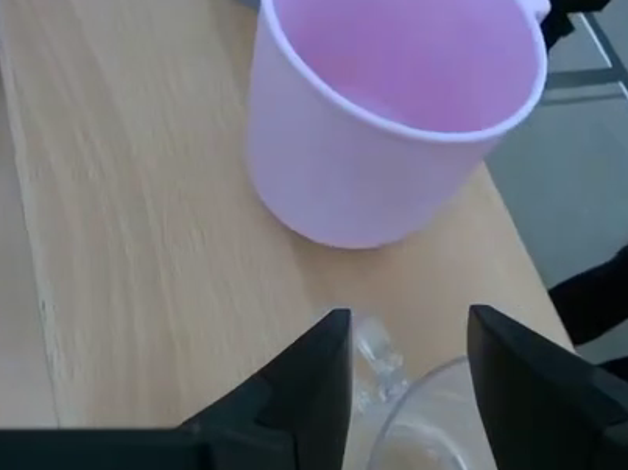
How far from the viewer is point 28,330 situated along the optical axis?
30.4 centimetres

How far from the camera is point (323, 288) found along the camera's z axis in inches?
7.55

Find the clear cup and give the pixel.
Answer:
(421, 439)

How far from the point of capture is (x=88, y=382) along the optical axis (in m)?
0.164

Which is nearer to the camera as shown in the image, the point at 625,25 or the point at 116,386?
the point at 116,386

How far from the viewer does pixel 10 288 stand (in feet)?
1.023

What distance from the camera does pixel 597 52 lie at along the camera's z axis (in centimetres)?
166.1

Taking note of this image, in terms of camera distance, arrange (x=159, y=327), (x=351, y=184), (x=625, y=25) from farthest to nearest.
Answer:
(x=625, y=25)
(x=159, y=327)
(x=351, y=184)

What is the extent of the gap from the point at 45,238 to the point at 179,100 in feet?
0.245

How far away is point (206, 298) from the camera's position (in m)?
0.182

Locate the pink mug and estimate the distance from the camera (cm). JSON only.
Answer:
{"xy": [388, 97], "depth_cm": 20.1}

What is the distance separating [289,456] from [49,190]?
166 millimetres

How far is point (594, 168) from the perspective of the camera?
142.5cm

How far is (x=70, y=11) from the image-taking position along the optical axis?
8.62 inches

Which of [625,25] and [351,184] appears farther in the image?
[625,25]

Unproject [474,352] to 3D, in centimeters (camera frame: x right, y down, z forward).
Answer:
(3.2, 2.3, 9.7)

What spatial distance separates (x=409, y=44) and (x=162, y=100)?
0.330 ft

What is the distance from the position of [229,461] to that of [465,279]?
182 mm

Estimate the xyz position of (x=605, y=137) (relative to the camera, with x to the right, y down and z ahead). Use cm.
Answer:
(90.7, -30.4, 149.0)
